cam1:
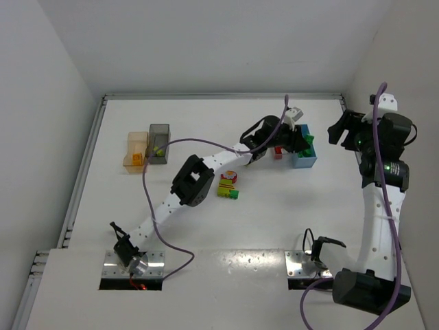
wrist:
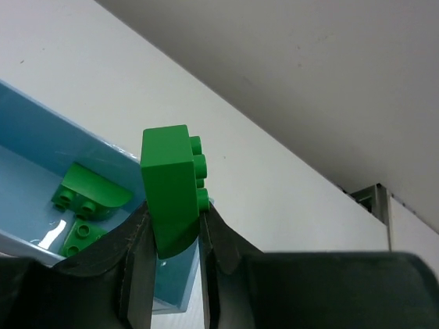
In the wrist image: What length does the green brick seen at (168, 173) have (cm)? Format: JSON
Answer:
{"result_cm": 5.3}
